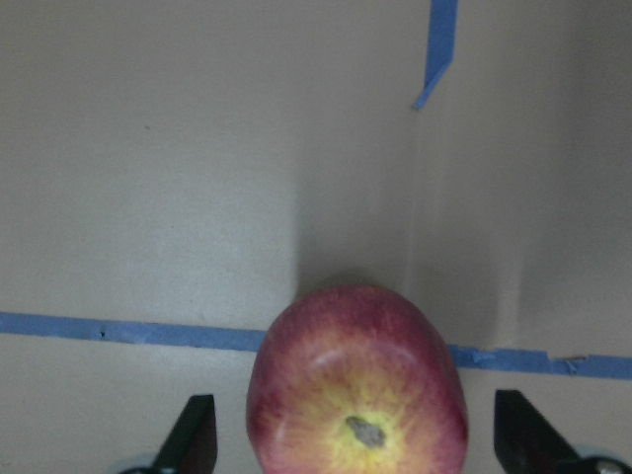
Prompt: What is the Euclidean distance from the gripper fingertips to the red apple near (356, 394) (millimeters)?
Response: Roughly 30 mm.

